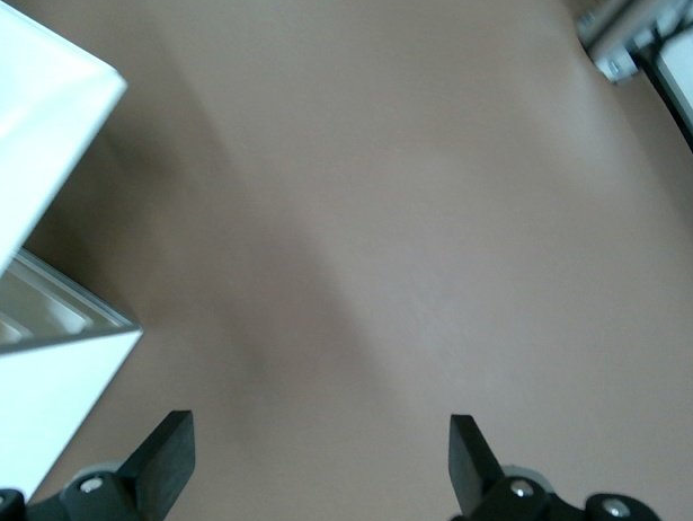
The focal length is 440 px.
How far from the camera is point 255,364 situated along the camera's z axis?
0.462 meters

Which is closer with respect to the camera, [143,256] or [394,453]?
[394,453]

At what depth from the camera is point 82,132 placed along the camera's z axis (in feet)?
0.871

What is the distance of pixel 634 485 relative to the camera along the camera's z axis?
43.1 centimetres

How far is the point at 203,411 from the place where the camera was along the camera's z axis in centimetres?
46.3

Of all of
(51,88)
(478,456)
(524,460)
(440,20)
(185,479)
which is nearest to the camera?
(478,456)

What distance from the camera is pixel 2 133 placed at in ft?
0.870

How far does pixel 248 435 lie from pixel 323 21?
0.454 m

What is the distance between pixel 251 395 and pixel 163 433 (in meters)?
0.344

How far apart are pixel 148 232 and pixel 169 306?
0.084 meters

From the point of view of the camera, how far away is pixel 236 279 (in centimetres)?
46.9

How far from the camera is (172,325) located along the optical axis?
470 millimetres

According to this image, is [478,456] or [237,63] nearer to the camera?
[478,456]

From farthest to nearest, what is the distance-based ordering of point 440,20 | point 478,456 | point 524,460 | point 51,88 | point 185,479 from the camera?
1. point 440,20
2. point 524,460
3. point 51,88
4. point 185,479
5. point 478,456

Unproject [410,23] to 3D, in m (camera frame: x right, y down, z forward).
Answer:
(0.070, -0.258, 0.473)

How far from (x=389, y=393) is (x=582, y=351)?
0.204m

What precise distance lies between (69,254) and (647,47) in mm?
645

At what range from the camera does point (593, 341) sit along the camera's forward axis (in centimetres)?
44.2

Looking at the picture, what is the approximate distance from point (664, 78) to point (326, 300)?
41.8cm

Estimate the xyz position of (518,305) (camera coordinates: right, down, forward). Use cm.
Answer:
(17.9, 4.6, 44.9)

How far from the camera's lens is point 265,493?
0.453 metres

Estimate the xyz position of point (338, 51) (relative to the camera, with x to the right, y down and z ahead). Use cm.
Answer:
(-0.8, -22.8, 47.6)
